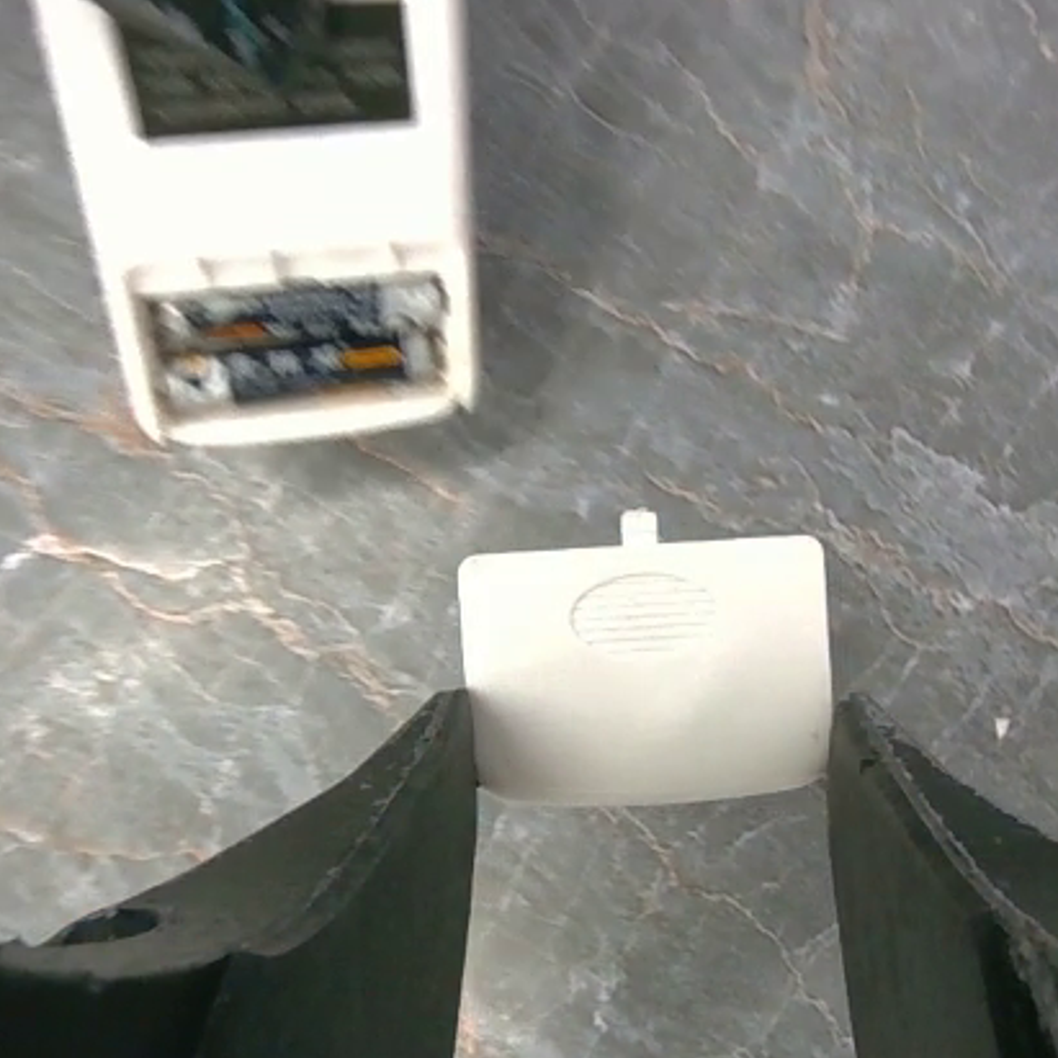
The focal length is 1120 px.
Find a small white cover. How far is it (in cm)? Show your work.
Position in the image: (647, 662)
Edge pixels: (465, 667), (828, 647)
Apparent size = sqrt((828 - 465)^2 + (667 - 647)^2) = 364 px
Actual size ≈ 4.8 cm
Depth = focal length * actual size / apparent size = 1120 * 4.8 / 364 = 14.8 cm
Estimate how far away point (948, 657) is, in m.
0.22
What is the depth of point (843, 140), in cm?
22.1
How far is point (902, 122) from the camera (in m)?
0.22
